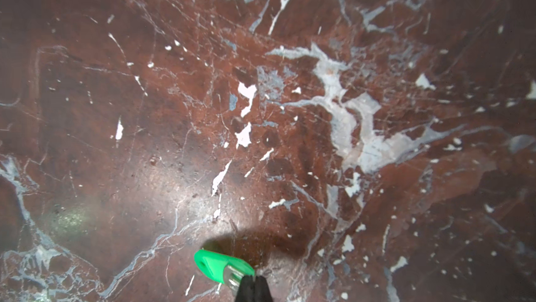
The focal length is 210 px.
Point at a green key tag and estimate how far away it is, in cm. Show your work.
Pixel: (215, 265)
Opposite edges: (214, 281), (230, 256)
Size in the image = √((230 - 214)² + (281 - 256)²) = 30 px
Physical size ≈ 1.9 cm
Distance from the camera = focal length × physical size / size in the image = 210 × 1.9 / 30 = 13.3 cm
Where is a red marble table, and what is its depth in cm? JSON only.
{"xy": [123, 140], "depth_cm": 13.7}
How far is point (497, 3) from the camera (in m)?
0.10
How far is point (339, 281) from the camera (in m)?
0.12
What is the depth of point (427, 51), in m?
0.10
